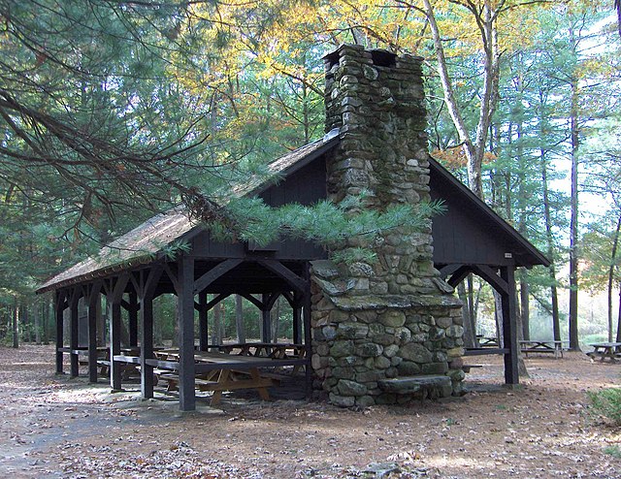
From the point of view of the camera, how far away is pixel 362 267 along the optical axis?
997 cm

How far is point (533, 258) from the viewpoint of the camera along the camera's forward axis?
486 inches

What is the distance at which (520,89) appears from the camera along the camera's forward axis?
2505 cm

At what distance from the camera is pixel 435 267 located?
1205cm

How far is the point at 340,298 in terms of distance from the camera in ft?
31.6

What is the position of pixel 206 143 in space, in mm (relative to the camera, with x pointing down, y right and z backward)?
(-837, -914, -5742)

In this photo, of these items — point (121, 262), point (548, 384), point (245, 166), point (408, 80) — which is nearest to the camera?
point (245, 166)

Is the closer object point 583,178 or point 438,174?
point 438,174

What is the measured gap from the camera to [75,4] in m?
4.70

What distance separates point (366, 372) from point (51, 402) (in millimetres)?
5380

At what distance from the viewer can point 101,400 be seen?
10984mm

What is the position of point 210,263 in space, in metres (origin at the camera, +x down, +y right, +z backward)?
(0.44, -1.85, -12.05)

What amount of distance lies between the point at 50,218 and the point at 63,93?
1.59 metres

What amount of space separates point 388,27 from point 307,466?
1332cm

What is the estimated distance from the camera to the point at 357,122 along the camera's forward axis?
10.1m

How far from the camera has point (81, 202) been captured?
236 inches

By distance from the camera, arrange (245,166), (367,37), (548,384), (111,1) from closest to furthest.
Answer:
1. (111,1)
2. (245,166)
3. (548,384)
4. (367,37)

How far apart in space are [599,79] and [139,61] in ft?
69.4

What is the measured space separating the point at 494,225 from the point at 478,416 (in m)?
3.97

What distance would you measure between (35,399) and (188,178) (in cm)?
771

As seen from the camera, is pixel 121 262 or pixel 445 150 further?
pixel 445 150

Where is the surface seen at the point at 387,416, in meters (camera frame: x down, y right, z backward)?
(2.42, 1.05, -8.96)

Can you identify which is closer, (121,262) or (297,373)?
(121,262)
